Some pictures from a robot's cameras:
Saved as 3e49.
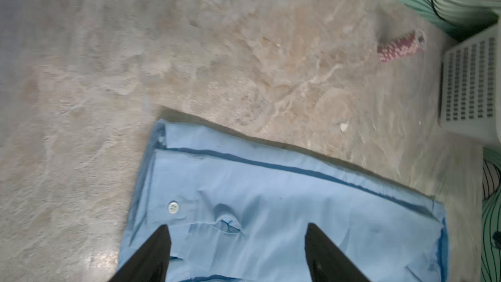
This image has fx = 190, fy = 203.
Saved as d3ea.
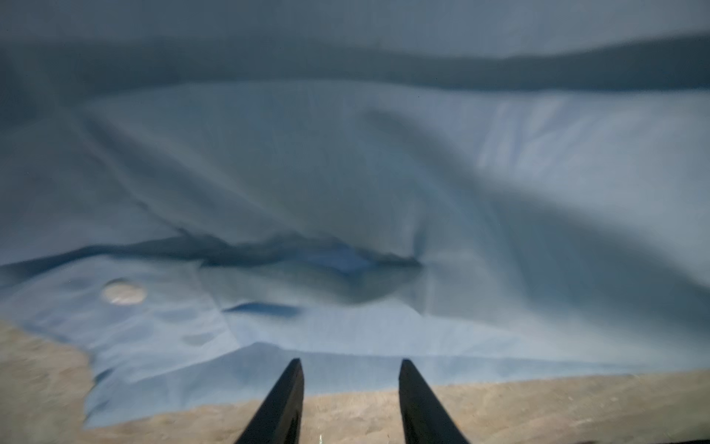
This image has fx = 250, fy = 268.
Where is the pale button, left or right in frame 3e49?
left

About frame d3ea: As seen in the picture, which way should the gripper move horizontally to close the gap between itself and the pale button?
left

